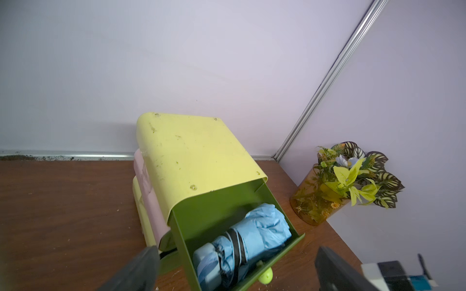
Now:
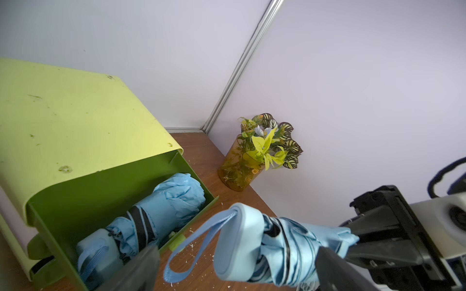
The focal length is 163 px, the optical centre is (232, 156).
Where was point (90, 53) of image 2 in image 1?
[199, 101]
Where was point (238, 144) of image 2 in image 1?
[315, 173]
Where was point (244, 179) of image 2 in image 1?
[320, 212]
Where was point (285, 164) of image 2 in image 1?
[376, 201]
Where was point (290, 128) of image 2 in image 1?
[384, 158]
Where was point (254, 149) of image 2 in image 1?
[334, 181]
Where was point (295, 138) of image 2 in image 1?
[392, 172]
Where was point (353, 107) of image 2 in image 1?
out of view
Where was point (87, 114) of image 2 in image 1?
[203, 147]
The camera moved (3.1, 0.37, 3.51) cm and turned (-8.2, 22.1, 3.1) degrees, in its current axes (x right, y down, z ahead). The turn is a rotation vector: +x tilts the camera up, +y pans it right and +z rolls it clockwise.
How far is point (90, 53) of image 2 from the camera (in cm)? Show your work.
Match in image 1: (199, 101)
Lens distortion: small, but non-square pixels can throw off triangulation
Estimated depth ≈ 38.7 cm
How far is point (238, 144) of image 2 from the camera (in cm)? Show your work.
Match in image 1: (315, 173)
Lens distortion: small
Corrected for the turn = (315, 173) rotated by (8.2, -22.1, -3.1) degrees = (246, 146)
Parallax in x = 246 - 238 = 8 px, too small to triangulate
Estimated depth ≈ 63.2 cm
